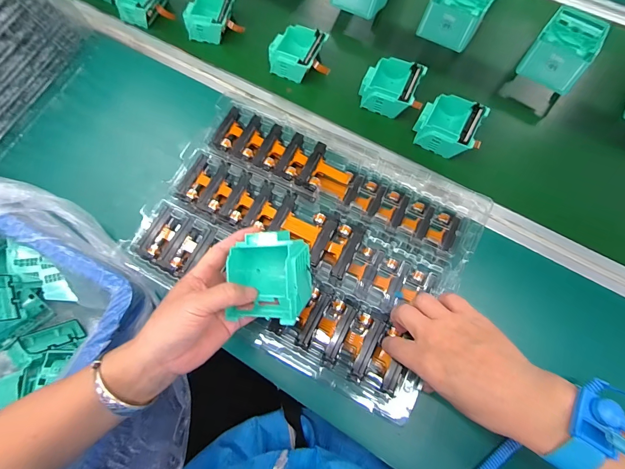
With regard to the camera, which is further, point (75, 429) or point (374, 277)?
point (374, 277)

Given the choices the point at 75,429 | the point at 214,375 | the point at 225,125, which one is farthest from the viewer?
the point at 214,375

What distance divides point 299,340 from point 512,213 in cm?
31.6

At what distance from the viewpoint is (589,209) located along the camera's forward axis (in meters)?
0.693

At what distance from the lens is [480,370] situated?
0.262m

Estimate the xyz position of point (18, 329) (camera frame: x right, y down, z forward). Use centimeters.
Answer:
(-41.3, 13.3, 46.6)

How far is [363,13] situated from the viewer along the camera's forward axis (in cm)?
55.5

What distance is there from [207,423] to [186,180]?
50.9cm

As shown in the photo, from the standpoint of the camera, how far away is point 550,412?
0.227 meters

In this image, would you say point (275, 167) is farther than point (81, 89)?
No

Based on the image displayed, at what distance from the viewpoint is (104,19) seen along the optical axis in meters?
0.541

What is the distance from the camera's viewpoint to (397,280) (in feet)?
1.306

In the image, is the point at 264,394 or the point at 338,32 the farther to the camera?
the point at 264,394

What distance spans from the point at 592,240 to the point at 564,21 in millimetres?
422

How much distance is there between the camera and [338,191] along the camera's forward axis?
0.437 meters

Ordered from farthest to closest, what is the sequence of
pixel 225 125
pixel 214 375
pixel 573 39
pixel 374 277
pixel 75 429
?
pixel 214 375 > pixel 573 39 > pixel 225 125 > pixel 374 277 > pixel 75 429

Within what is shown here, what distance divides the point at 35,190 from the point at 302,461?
0.446 meters

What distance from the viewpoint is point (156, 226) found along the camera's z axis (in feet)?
1.361

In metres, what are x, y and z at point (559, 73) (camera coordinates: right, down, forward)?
(0.353, -0.229, 0.475)

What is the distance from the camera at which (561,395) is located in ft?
0.752

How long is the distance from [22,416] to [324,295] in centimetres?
27.5

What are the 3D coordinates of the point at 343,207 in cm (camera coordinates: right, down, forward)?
(3.9, -3.4, 41.7)

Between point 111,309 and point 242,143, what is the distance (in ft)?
0.834
